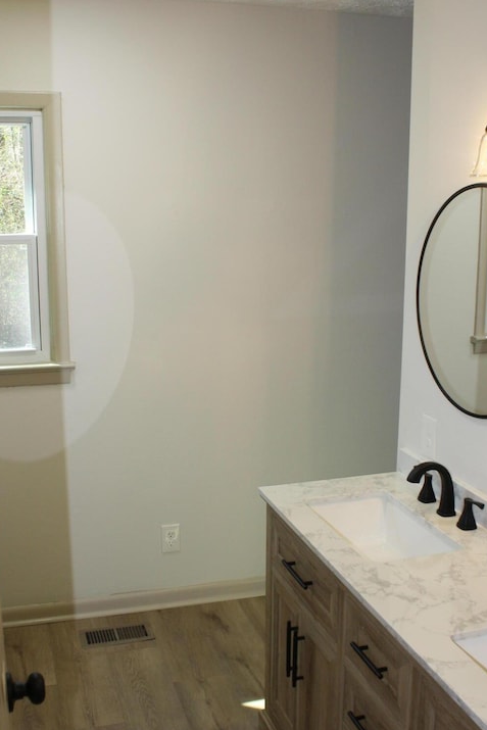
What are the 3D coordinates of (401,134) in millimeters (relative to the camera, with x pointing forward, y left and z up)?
(3730, -708, 1031)

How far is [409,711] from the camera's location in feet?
5.88

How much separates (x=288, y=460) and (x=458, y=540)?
1561 millimetres

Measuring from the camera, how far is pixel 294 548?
248 centimetres

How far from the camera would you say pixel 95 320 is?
3.47 m

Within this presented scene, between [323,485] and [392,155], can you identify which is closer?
[323,485]

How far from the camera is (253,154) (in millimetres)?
3547

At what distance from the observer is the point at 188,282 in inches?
140

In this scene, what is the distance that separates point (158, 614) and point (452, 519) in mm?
1719

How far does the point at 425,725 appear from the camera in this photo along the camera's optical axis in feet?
5.71

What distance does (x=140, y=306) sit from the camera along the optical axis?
3.51 metres

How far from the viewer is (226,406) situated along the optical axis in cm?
369

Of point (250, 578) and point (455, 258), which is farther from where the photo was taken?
point (250, 578)

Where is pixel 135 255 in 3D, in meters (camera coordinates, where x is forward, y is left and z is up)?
(3.47, 0.45, 0.46)

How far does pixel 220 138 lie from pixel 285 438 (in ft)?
4.45

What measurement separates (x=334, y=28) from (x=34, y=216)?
1500mm

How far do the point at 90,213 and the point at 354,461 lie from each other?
65.9 inches

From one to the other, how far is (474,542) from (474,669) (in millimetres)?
670

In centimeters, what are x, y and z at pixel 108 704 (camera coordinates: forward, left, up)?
(301, 50, -126)

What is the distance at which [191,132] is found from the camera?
3.46 metres

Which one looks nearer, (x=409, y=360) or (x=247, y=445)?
(x=409, y=360)
